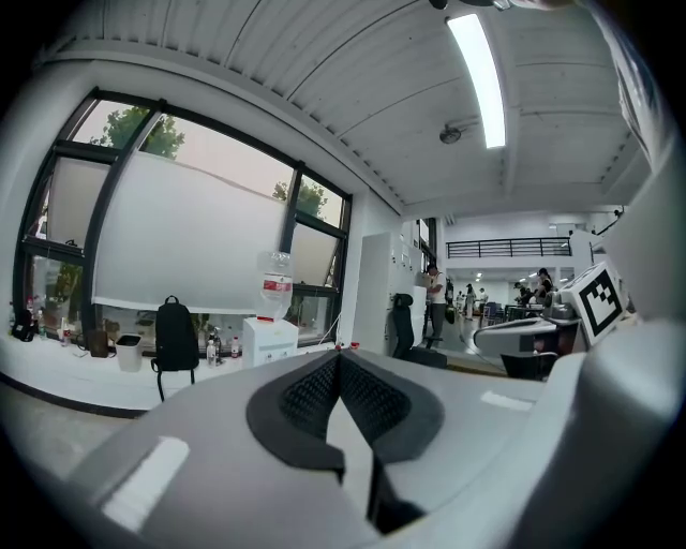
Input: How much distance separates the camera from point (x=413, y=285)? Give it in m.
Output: 2.27 m.
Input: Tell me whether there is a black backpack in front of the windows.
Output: Yes, a black backpack is there by the windows.
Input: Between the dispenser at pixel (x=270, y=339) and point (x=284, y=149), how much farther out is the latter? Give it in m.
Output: 0.64 m.
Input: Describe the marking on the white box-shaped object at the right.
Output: A black-and-white square fiducial marker
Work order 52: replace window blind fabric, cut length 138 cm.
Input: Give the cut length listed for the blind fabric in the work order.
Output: The cut length listed is 138 cm.
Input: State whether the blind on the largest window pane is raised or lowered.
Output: Mostly lowered
